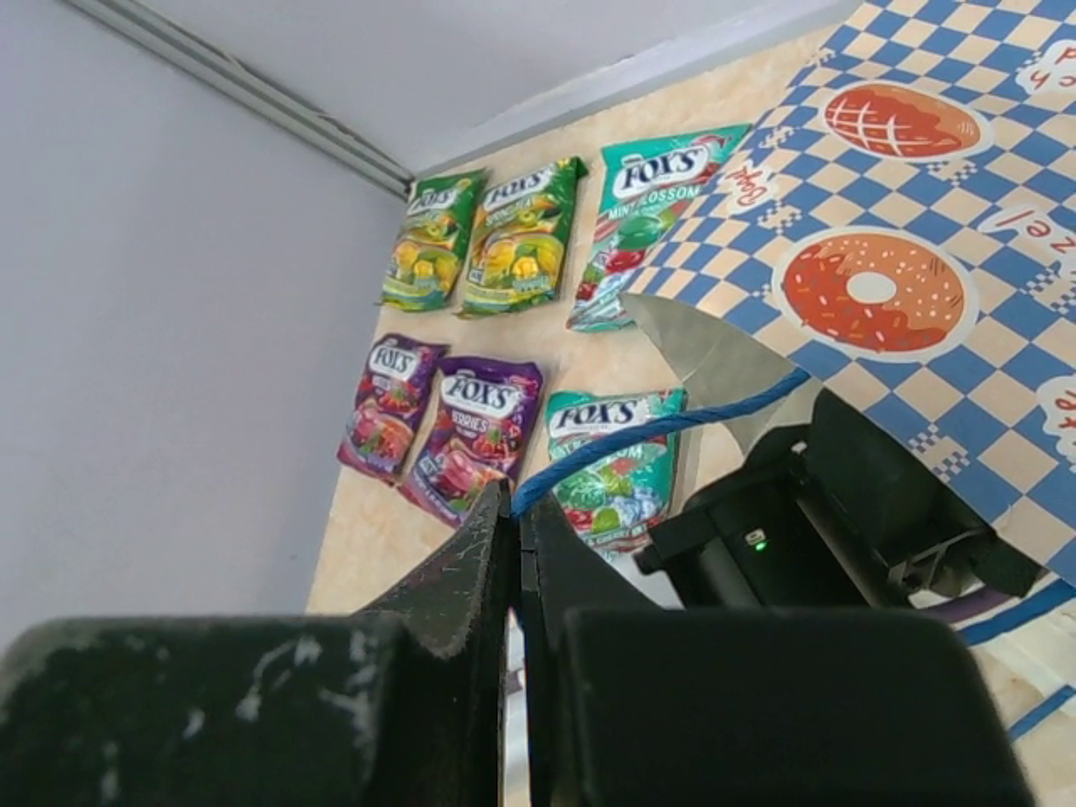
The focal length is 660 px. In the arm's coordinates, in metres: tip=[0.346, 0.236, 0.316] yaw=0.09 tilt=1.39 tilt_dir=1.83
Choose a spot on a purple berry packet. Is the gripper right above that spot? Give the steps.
Purple berry packet: pixel (488, 407)
Where the gripper would land: (888, 622)
Gap right in the picture ≈ -0.287 m
Gap up in the picture ≈ 0.210 m
Picture right, in the arm's axes = (cos(yaw), sin(yaw)) = (cos(0.09), sin(0.09)) = (0.996, 0.090)
Picture up, in the arm's axes = (-sin(yaw), cos(yaw)) = (-0.090, 0.996)
Move = gap right × picture right + gap up × picture up = -0.287 × (0.996, 0.090) + 0.210 × (-0.090, 0.996) = (-0.305, 0.183) m
New position = tip + move = (0.346, 0.236) + (-0.305, 0.183) = (0.041, 0.419) m
Distance to move = √((-0.305)² + 0.183²) = 0.356 m
Lined up (within 0.02 m)? 0.356 ≥ 0.02, so no
